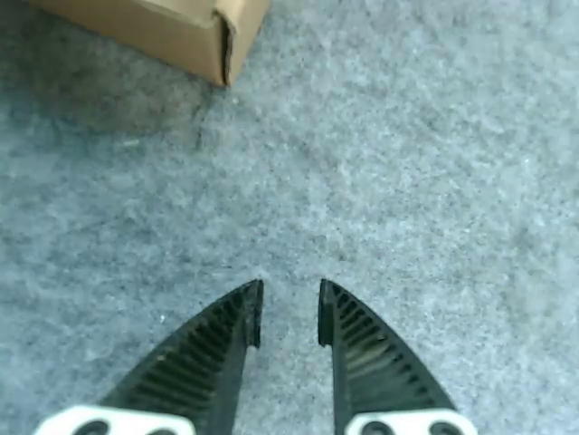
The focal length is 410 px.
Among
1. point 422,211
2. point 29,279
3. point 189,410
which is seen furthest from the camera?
point 422,211

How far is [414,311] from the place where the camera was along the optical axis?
0.458 feet

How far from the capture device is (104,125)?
0.430 feet

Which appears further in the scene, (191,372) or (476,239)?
(476,239)

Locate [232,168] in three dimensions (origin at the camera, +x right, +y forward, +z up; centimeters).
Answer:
(-2.2, 13.5, 1.7)

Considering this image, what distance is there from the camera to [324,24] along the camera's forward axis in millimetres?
145

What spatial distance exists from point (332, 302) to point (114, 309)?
0.067 metres

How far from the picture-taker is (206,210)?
0.436ft

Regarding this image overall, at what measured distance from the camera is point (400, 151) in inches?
5.69

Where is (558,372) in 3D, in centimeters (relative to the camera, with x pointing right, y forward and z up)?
(9.2, 14.5, -5.5)

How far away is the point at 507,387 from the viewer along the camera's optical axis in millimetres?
142

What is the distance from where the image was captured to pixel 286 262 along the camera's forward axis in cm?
13.5

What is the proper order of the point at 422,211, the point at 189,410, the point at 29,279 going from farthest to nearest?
the point at 422,211
the point at 29,279
the point at 189,410

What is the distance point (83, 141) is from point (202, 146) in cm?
3.6

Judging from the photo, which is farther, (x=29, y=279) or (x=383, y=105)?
(x=383, y=105)

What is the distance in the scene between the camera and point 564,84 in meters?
0.157

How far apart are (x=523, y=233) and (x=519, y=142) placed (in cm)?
3.4

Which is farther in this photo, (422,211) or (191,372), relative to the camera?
(422,211)

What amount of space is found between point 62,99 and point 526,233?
16.4 cm

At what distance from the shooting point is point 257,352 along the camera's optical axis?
131 millimetres

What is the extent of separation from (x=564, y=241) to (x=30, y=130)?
0.186m

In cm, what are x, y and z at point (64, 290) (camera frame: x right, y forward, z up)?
(-7.1, 12.4, -2.2)
